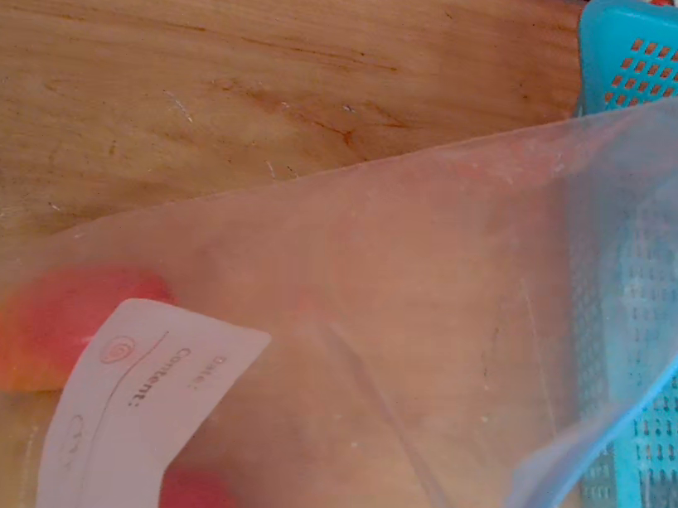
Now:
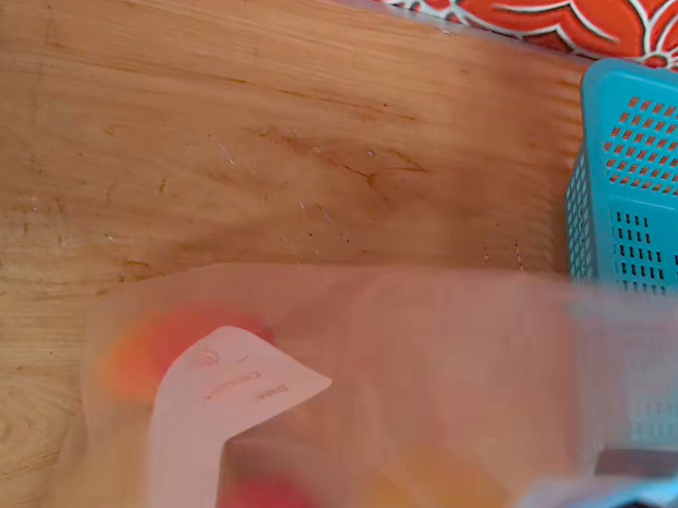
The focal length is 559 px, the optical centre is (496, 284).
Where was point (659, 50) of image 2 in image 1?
out of view
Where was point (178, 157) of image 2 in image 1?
[130, 115]
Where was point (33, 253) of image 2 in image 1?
out of view
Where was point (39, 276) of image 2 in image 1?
out of view
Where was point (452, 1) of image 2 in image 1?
out of view
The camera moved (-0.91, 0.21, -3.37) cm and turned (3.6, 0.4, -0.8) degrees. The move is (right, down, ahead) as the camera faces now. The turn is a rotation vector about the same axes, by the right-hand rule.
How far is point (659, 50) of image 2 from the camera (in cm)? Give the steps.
Same point in image 1: out of view, so can't triangulate
Depth by eye ≈ 56.7 cm
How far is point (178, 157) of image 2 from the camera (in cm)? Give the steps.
Same point in image 1: (130, 115)
Lens distortion: small, but non-square pixels can throw off triangulation
Depth by eye ≈ 37.3 cm
